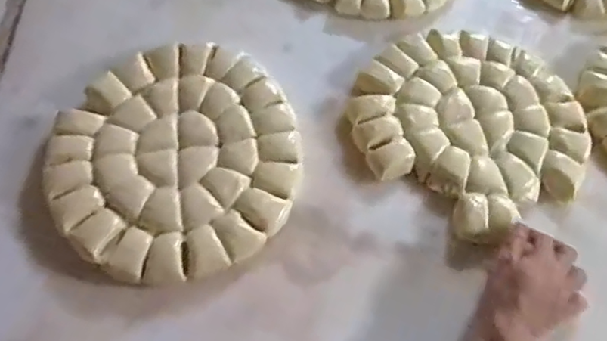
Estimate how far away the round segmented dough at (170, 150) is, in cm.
58.5
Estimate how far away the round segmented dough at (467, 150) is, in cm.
63.7
